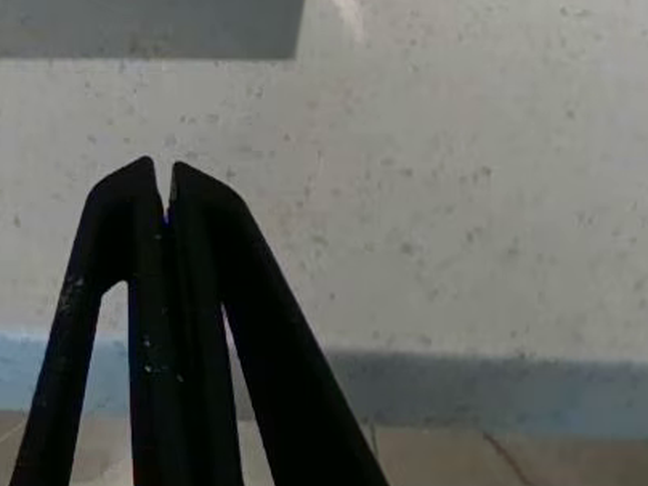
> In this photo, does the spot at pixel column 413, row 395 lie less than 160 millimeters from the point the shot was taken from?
no
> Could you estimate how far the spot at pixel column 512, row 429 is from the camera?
319 millimeters
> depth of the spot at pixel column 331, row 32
388 millimeters
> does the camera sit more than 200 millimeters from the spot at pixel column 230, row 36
yes
